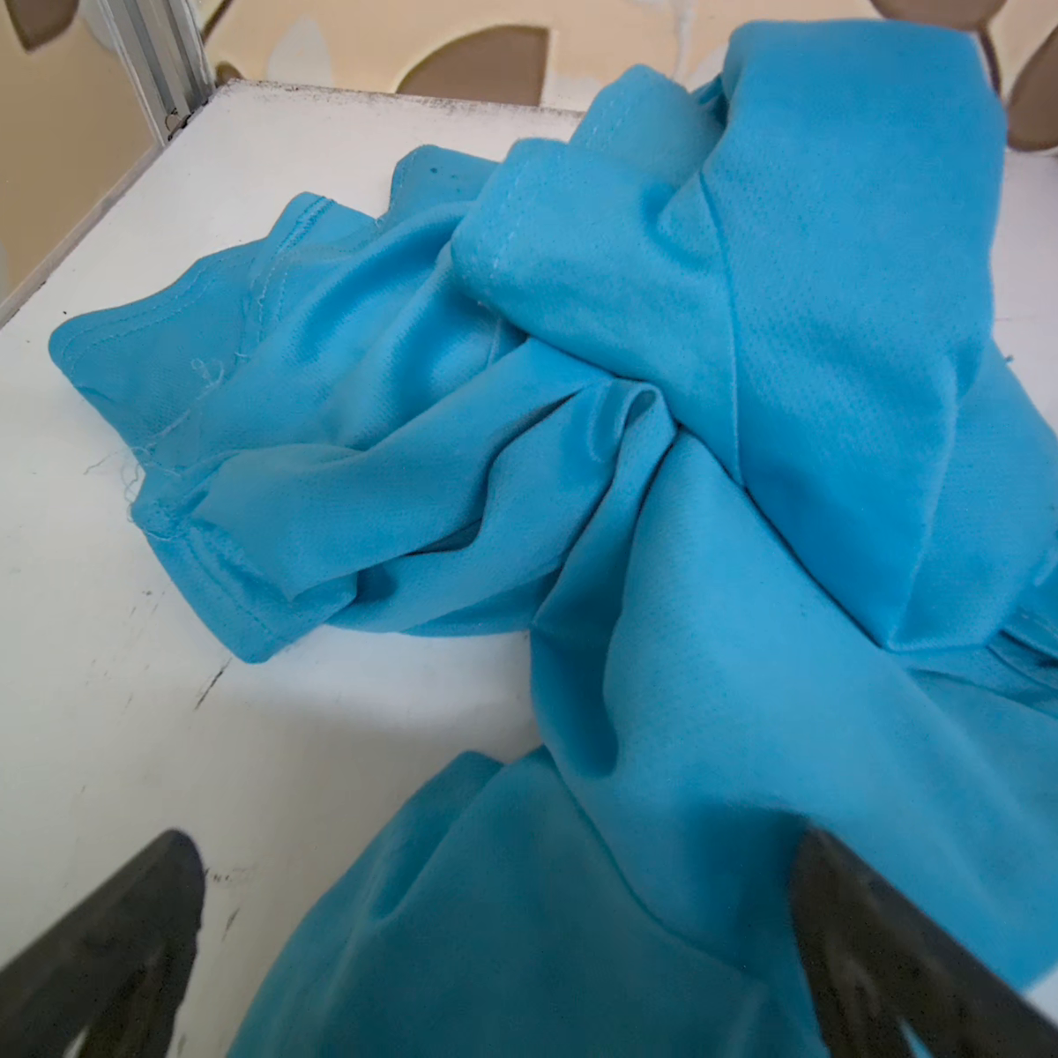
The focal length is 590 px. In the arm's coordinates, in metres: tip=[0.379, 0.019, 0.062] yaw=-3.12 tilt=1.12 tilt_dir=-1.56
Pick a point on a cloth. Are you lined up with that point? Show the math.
Cloth: at (627, 402)
Where the gripper would land if it went straight down: (489, 908)
Error right in the image ≈ 0.031 m
Error up in the image ≈ 0.089 m
Image right, in the arm's axes = (cos(yaw), sin(yaw)) = (cos(-3.12), sin(-3.12)) = (-1.000, -0.022)
Image up, in the arm's axes = (-sin(yaw), cos(yaw)) = (0.022, -1.000)
Move = error right · image right + error up · image up = 0.031 · (-1.000, -0.022) + 0.089 · (0.022, -1.000) = (-0.029, -0.090) m
New position = tip + move = (0.379, 0.019) + (-0.029, -0.090) = (0.350, -0.071) m
Distance to move = √((-0.029)² + (-0.090)²) = 0.095 m
Lined up (within 0.02 m)? 0.095 ≥ 0.02, so no
